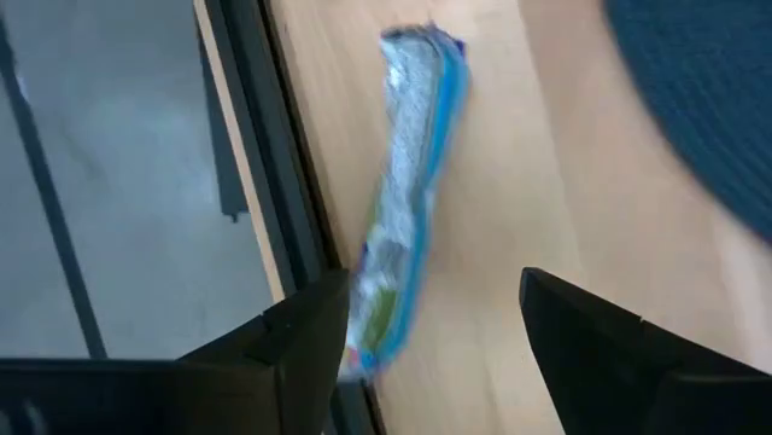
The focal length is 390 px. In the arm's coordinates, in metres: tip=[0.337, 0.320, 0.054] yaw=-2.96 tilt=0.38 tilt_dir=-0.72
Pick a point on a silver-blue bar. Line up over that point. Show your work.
Silver-blue bar: pixel (404, 207)
Going straight down, the gripper lands at: (447, 258)
Offset right in the picture ≈ -0.012 m
Offset up in the picture ≈ 0.023 m
Picture right, in the arm's axes = (cos(yaw), sin(yaw)) = (cos(-2.96), sin(-2.96)) = (-0.984, -0.181)
Picture up, in the arm's axes = (-sin(yaw), cos(yaw)) = (0.181, -0.984)
Move = offset right * picture right + offset up * picture up = -0.012 * (-0.984, -0.181) + 0.023 * (0.181, -0.984) = (0.016, -0.020) m
Target = tip + move = (0.337, 0.320) + (0.016, -0.020) = (0.353, 0.300) m
Distance to move = sqrt(0.016^2 + (-0.020)^2) = 0.026 m
Lined up already (within 0.02 m)? 0.026 >= 0.02, so no
